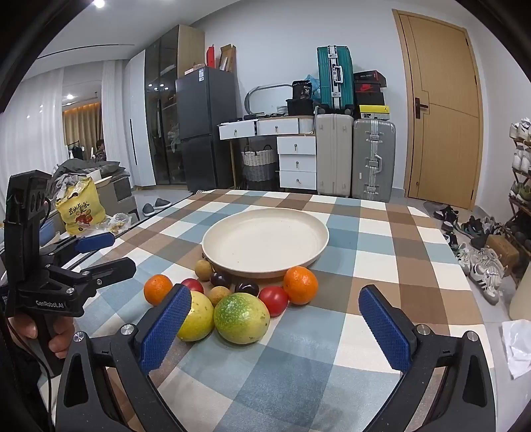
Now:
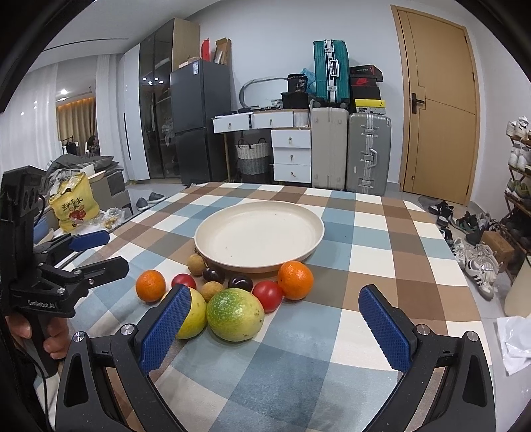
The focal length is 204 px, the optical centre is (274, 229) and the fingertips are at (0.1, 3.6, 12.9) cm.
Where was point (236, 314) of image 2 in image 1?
[243, 317]
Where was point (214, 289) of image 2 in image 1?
[221, 293]
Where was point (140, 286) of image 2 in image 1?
[148, 290]
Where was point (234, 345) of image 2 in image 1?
[240, 347]
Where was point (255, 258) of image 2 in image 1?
[261, 263]
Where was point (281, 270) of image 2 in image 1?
[287, 275]
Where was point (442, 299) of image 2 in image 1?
[445, 303]
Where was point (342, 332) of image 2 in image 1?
[345, 335]
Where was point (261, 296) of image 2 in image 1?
[267, 300]
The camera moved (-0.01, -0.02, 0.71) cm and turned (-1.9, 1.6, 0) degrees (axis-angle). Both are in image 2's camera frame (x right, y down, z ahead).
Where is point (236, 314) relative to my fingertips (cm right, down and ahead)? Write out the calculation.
Same point in image 1: (243, 317)
Lens distortion: small
Corrected for the turn = (243, 317) rotated by (1.9, -1.6, 0) degrees = (238, 309)
Disparity in y = 309 - 314 = -5 px, too small to triangulate
Depth ~ 16.5 cm
Right of the camera ~ -3.3 cm
Down from the camera ~ 7.4 cm
From the fingertips = (right, down, depth) - fingertips = (-3.3, 7.4, 16.5) - (0.1, 3.6, 12.9) = (-3.4, 3.8, 3.6) cm
Between the fingers? no
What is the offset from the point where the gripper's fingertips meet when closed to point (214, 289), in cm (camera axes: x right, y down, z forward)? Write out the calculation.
Same point in image 1: (221, 293)
Lens distortion: small
Corrected for the turn = (221, 293) rotated by (1.9, -1.6, 0) degrees = (215, 286)
Disparity in y = 286 - 289 = -3 px, too small to triangulate
Depth ~ 21.8 cm
Right of the camera ~ -6.9 cm
Down from the camera ~ 6.8 cm
From the fingertips = (right, down, depth) - fingertips = (-6.9, 6.8, 21.8) - (0.1, 3.6, 12.9) = (-7.0, 3.2, 8.9) cm
Between the fingers? no
